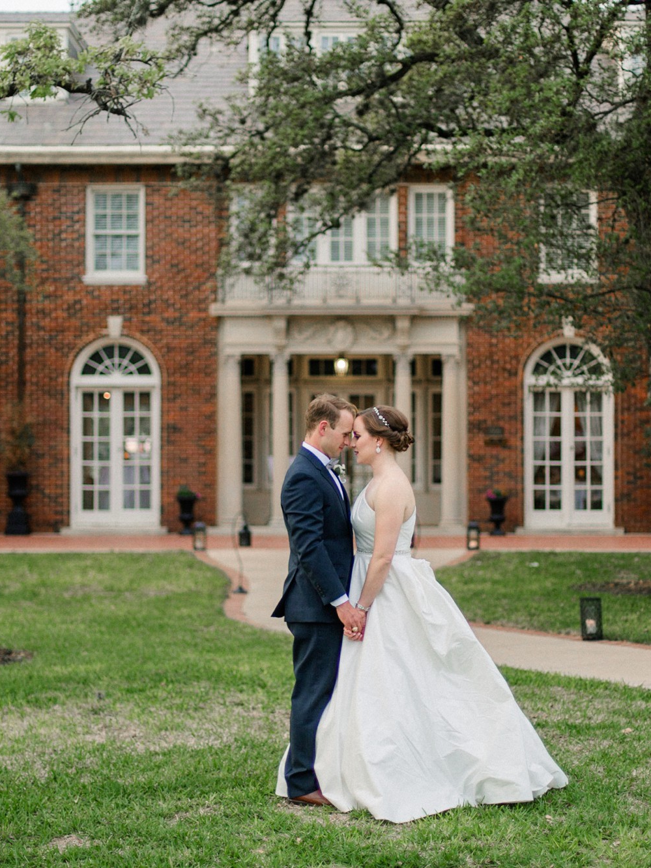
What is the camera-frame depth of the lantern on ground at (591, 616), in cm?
995.3
